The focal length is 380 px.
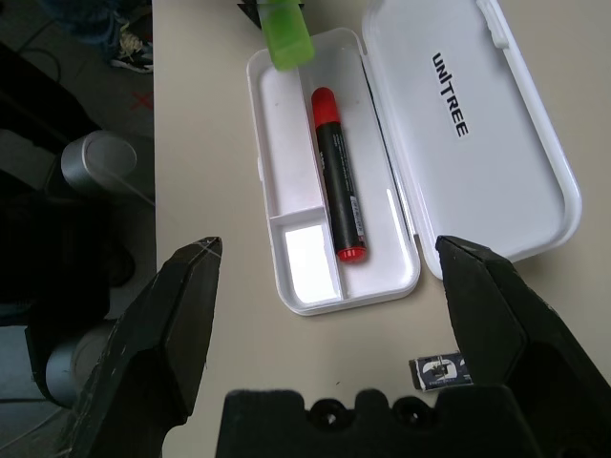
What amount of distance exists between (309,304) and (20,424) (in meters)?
1.332

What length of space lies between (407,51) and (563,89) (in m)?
0.102

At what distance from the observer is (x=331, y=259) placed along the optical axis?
237mm

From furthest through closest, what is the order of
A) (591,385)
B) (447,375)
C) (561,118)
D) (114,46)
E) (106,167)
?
(114,46) → (106,167) → (561,118) → (447,375) → (591,385)

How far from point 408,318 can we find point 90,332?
33.2 cm

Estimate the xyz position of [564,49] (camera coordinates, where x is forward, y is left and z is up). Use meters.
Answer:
(0.241, -0.171, 0.116)

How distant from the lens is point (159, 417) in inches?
3.28

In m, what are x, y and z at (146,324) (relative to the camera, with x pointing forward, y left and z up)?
(0.081, 0.033, -0.021)

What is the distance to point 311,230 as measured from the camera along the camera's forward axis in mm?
245

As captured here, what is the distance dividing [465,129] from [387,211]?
0.068 meters

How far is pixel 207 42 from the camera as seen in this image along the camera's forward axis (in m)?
0.308

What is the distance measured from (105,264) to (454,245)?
1.463 feet

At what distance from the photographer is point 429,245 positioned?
0.710ft

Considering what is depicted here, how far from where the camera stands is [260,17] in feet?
0.748

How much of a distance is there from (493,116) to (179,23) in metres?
0.272

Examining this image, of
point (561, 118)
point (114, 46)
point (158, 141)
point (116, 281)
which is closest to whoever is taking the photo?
point (561, 118)

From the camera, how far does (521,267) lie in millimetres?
215

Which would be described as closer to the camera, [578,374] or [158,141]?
[578,374]

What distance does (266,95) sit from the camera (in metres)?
0.282

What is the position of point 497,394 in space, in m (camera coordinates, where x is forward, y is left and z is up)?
(0.060, -0.032, -0.027)

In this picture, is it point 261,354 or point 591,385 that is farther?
point 261,354

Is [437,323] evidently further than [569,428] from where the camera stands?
Yes

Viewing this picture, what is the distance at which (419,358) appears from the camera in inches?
8.20
